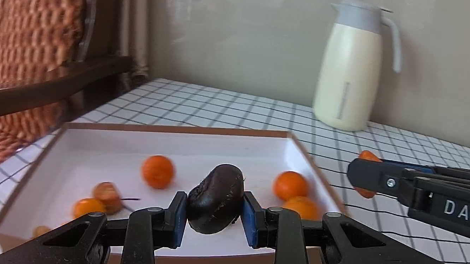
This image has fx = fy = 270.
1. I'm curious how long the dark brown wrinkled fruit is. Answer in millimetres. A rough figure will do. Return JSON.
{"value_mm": 39}
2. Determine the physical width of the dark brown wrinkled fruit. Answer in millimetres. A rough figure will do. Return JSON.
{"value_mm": 27}
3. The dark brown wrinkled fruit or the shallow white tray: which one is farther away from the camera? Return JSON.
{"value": "shallow white tray"}
